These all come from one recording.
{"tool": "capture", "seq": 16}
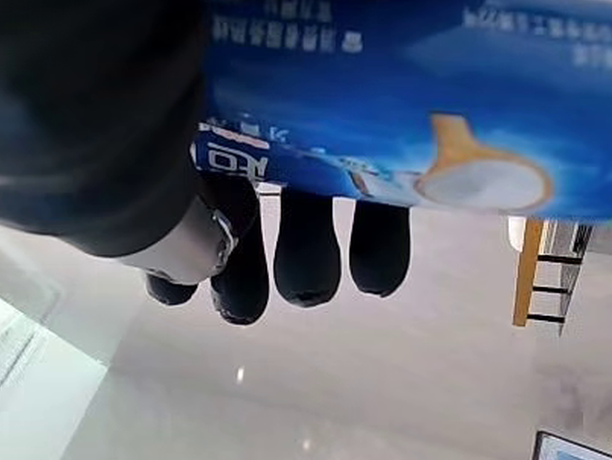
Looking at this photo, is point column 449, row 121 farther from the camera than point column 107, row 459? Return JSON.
{"value": false}

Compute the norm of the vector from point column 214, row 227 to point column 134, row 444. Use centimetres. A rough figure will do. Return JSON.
{"value_cm": 192}

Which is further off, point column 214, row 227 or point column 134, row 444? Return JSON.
{"value": "point column 134, row 444"}

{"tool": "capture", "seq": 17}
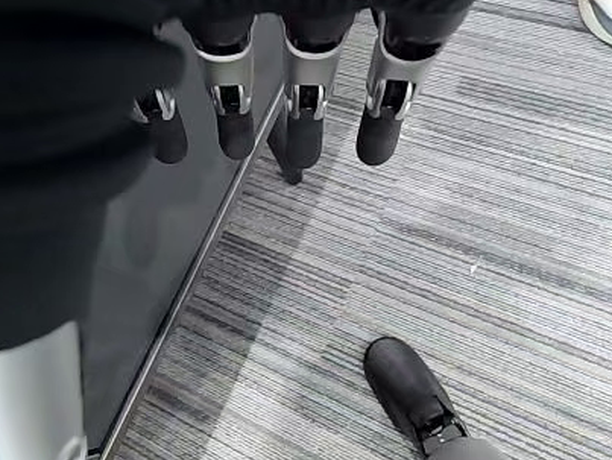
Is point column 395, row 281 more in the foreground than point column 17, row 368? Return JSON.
{"value": false}

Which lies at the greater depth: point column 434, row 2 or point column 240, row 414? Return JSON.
{"value": "point column 240, row 414"}

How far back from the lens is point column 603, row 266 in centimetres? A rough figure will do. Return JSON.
{"value_cm": 56}

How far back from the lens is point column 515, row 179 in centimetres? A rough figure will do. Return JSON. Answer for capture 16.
{"value_cm": 9}

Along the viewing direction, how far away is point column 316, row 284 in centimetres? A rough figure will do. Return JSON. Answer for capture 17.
{"value_cm": 59}

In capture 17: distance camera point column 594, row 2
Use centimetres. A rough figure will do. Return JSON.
{"value_cm": 63}

